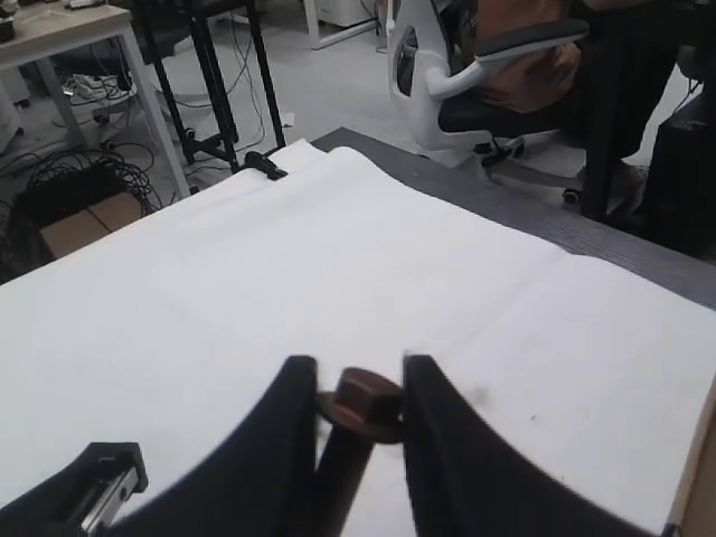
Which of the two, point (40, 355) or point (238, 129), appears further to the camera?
point (238, 129)

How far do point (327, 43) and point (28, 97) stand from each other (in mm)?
1619

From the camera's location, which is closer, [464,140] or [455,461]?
[455,461]

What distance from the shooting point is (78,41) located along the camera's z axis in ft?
4.719

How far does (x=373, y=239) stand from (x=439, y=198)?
10.0 centimetres

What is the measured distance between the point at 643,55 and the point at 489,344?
1056mm

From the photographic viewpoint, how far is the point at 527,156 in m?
1.841

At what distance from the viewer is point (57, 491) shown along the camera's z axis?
176 mm

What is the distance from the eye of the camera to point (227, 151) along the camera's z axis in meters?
2.043

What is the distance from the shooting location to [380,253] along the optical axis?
535mm

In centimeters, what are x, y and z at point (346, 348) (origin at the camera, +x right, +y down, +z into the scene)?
(-1.0, 8.5, 44.6)

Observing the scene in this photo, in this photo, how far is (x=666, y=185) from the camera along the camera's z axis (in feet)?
4.593

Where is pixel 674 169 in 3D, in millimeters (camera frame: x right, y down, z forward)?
(778, -184, 1364)

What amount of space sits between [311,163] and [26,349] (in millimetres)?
365

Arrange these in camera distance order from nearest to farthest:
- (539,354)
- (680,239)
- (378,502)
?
(378,502)
(539,354)
(680,239)

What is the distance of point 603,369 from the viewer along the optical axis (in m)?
0.402

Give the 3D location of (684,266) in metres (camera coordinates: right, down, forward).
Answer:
(0.285, 0.020, 0.484)

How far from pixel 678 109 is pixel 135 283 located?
1410 millimetres

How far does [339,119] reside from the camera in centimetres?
231.2

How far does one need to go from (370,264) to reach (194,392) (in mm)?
194

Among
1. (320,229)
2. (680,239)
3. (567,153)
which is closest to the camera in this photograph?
(320,229)

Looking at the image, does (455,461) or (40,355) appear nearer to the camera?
(455,461)

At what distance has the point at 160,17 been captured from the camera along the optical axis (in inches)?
83.01
